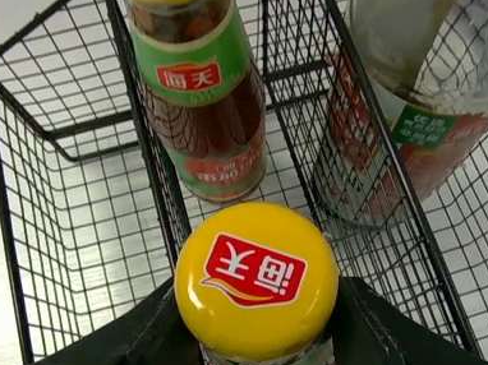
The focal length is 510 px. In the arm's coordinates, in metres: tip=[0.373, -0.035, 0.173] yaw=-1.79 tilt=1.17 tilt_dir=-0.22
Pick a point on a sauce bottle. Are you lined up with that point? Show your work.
Sauce bottle: at (254, 276)
Going straight down, the gripper lands at: (265, 286)
Gap right in the image ~ -0.002 m
Gap up in the image ~ -0.007 m
Image right, in the arm's axes = (cos(yaw), sin(yaw)) = (cos(-1.79), sin(-1.79)) = (-0.217, -0.976)
Image up, in the arm's axes = (-sin(yaw), cos(yaw)) = (0.976, -0.217)
Move = gap right * image right + gap up * image up = -0.002 * (-0.217, -0.976) + (-0.007) * (0.976, -0.217) = (-0.006, 0.003) m
Target = tip + move = (0.373, -0.035) + (-0.006, 0.003) = (0.367, -0.032) m
Length of the move = sqrt((-0.006)**2 + 0.003**2) = 0.007 m
Lined up (within 0.02 m)? 0.007 < 0.02, so yes
